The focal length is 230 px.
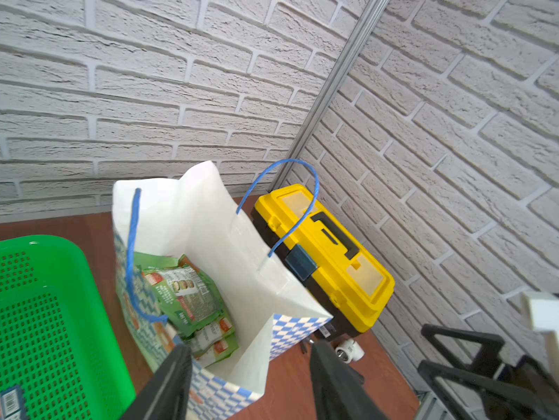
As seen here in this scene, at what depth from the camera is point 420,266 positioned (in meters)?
0.63

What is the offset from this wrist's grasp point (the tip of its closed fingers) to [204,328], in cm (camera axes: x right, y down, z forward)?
(-12.7, 14.9, 31.9)

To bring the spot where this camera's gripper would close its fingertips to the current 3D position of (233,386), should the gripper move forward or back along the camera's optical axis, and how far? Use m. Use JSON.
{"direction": "forward", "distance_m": 0.102}

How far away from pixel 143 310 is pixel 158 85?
40.8 cm

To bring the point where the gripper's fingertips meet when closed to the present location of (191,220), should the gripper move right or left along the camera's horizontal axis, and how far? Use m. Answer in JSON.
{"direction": "left", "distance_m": 0.150}

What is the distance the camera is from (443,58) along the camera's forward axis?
1.832 feet

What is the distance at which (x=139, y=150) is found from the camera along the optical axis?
0.53 meters

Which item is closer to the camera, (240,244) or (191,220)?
(240,244)

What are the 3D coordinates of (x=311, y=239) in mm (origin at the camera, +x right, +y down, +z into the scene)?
(70, 63, 543)

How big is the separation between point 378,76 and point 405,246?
1.380 feet

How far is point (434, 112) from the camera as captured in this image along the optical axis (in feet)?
1.90

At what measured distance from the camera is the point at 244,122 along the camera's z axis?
0.64 metres

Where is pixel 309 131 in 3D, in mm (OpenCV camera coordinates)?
(95, -244, 802)

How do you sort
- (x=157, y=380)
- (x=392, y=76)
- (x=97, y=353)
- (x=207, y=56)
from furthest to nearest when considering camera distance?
(x=392, y=76) > (x=207, y=56) > (x=97, y=353) > (x=157, y=380)

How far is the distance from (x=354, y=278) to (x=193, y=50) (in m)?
0.54

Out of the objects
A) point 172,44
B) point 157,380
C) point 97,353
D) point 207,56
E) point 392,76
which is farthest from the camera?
point 392,76

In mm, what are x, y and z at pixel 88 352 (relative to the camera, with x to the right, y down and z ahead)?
(-299, 210, 332)

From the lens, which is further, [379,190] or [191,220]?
[379,190]

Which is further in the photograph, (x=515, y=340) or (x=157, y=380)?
(x=515, y=340)

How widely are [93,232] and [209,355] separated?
1.147 ft

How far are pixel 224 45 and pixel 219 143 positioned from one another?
0.22m

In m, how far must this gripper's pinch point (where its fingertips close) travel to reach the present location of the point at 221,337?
0.39

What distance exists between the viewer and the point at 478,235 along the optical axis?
0.55 metres

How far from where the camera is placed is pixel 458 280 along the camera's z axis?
0.58m

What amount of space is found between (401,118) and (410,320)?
489 mm

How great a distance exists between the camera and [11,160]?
1.231ft

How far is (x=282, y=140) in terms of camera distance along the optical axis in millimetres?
787
